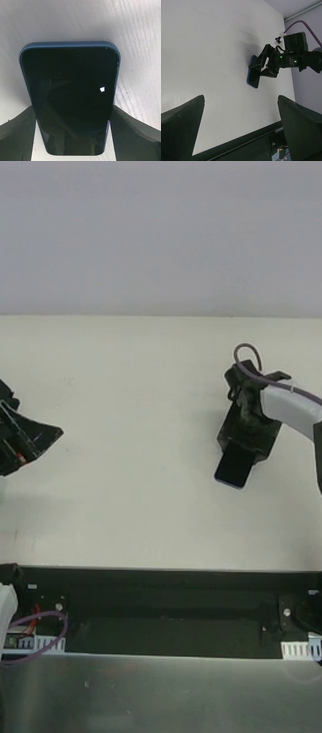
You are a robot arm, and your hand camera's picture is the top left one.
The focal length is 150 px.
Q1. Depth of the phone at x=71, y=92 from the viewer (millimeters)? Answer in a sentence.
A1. The camera is separated from the phone at x=71, y=92 by 125mm.

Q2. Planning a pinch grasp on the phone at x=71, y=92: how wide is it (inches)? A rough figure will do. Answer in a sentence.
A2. The span of the phone at x=71, y=92 from edge to edge is 3in.

